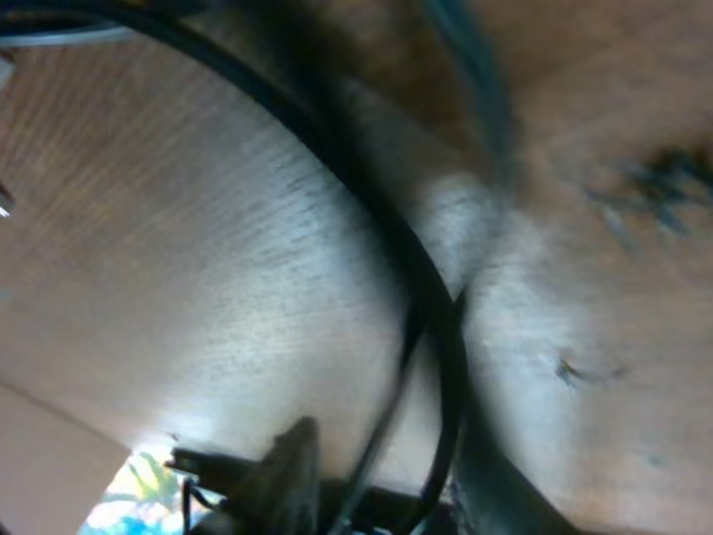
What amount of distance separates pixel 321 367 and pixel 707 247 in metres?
0.121

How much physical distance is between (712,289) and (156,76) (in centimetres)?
9.6

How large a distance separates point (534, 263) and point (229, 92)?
58 mm

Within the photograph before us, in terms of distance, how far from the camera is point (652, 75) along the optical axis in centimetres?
5.0

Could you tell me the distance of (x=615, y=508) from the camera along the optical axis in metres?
0.164

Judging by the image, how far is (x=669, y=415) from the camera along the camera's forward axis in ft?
0.337

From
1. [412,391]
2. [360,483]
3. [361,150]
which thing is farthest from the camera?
[360,483]

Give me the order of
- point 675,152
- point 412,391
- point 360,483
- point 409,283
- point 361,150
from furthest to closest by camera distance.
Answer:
1. point 360,483
2. point 412,391
3. point 409,283
4. point 361,150
5. point 675,152

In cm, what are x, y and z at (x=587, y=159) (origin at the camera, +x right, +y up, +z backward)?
(3.1, 1.4, -6.2)

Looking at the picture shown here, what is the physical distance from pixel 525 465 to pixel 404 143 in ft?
0.451

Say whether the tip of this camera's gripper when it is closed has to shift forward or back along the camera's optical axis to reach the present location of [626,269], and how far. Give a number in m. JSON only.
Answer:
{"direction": "back", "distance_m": 0.020}

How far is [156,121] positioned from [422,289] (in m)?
0.060

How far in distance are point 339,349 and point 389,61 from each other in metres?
0.097

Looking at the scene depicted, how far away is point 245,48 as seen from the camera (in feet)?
0.232

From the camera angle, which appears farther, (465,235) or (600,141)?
(465,235)

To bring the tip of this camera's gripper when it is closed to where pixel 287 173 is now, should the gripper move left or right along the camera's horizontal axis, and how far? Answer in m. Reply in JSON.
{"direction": "left", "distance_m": 0.019}

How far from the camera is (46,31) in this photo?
8.3cm

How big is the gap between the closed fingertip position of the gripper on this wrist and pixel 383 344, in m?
0.037

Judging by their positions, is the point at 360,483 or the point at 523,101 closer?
the point at 523,101

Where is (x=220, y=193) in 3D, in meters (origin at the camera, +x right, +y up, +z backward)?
(-0.028, 0.016, -0.104)

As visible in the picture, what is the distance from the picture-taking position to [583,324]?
0.295 feet

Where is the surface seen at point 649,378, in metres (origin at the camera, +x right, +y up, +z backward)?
(0.060, -0.023, -0.094)

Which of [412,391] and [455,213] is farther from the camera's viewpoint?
[412,391]

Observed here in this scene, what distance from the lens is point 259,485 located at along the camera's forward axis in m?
0.067

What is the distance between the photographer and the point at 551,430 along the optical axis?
133 mm

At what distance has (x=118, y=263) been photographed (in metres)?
0.161

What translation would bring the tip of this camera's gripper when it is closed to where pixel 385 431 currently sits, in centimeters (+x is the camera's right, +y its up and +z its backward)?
(0.5, -3.1, -9.9)
